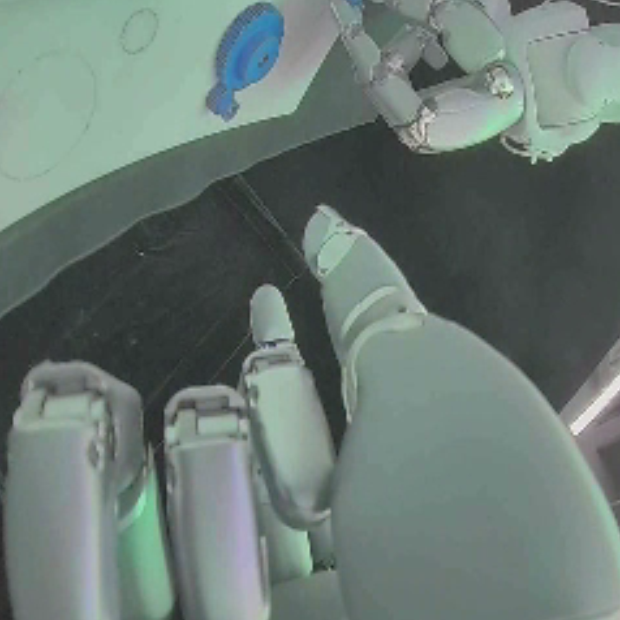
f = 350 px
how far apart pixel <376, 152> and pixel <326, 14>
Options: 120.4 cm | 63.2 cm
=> 63.2 cm
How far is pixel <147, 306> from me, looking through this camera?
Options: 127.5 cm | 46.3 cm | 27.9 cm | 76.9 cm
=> 76.9 cm
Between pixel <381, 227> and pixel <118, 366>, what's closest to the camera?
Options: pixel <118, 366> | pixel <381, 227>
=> pixel <118, 366>
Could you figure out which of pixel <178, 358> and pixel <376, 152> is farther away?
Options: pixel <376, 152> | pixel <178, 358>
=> pixel <376, 152>
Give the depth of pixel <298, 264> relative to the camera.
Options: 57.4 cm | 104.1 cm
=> 104.1 cm
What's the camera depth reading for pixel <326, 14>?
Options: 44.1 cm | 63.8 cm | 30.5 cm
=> 30.5 cm
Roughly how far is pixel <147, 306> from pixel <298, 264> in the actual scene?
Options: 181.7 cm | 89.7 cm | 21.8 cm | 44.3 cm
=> 44.3 cm
